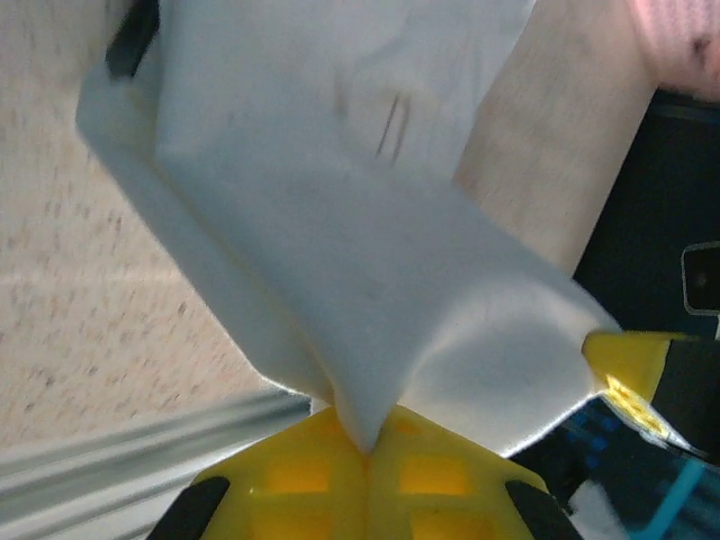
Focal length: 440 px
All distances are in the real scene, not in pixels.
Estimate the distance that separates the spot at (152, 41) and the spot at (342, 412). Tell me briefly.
0.15 meters or so.

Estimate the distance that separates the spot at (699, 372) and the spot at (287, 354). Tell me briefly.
0.22 meters or so.

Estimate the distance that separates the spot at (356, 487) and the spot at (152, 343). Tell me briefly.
0.19 meters or so.

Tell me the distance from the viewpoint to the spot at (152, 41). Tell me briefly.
0.16 meters or so.

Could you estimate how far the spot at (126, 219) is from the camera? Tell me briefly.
0.19 meters from the camera.

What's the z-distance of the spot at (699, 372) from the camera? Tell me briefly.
Estimated at 0.22 meters.

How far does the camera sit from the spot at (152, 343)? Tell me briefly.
0.22 meters.

